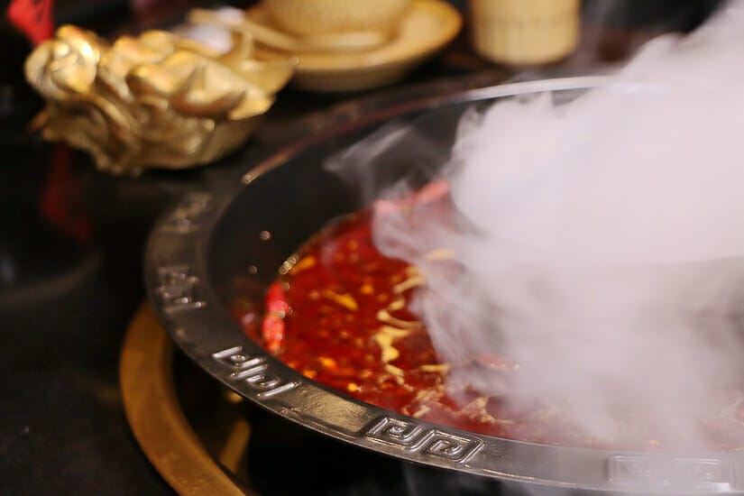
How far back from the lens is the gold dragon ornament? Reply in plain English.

The camera is 66.7 centimeters from the gold dragon ornament.

